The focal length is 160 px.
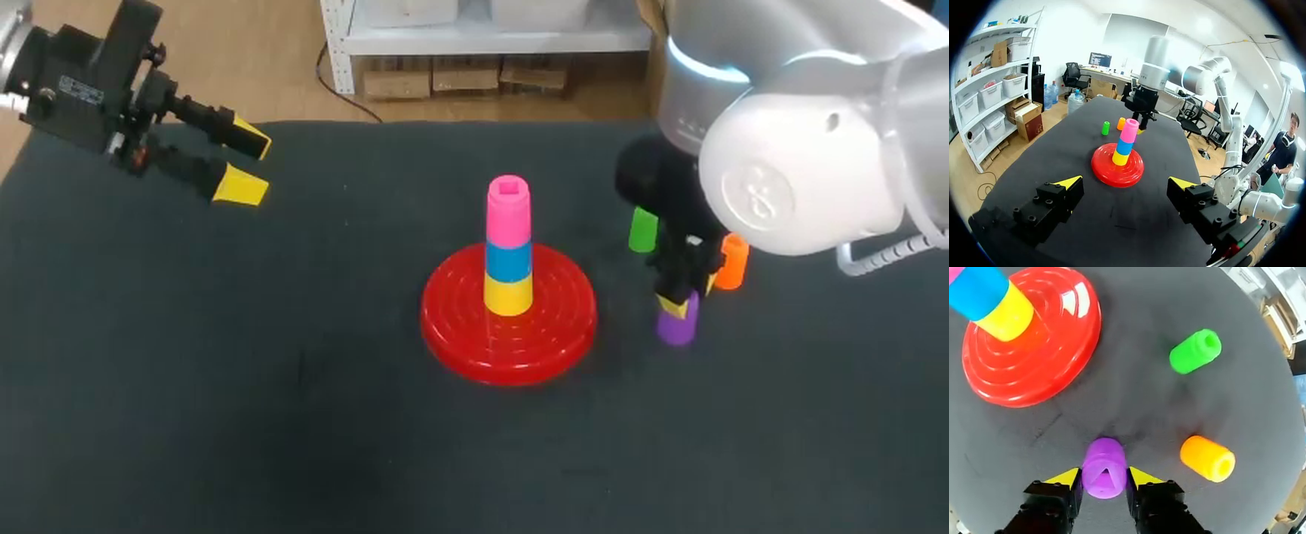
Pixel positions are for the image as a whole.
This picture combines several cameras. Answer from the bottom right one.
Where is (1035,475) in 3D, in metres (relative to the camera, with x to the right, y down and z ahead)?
(-0.096, 0.079, 0.137)

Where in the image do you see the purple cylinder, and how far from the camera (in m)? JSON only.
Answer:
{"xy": [1103, 465], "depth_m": 0.100}

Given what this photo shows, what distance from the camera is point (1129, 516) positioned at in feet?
0.487

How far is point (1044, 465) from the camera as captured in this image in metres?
0.139

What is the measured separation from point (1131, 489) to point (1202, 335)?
0.119m

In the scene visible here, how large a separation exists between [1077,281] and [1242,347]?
0.214 meters

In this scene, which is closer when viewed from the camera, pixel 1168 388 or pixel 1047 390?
pixel 1047 390

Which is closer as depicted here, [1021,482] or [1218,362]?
[1021,482]

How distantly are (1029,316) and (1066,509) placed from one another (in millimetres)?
153

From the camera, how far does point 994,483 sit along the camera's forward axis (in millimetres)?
128

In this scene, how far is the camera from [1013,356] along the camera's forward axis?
0.377 feet

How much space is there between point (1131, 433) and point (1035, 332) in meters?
0.130

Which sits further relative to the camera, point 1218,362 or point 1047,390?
point 1218,362

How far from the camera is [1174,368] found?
0.514ft

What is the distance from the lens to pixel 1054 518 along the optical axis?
5.9cm

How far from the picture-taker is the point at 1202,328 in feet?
0.537

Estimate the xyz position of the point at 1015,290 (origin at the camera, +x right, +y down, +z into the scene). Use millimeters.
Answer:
(-82, -89, 80)

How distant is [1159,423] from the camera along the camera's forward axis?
15.5 cm
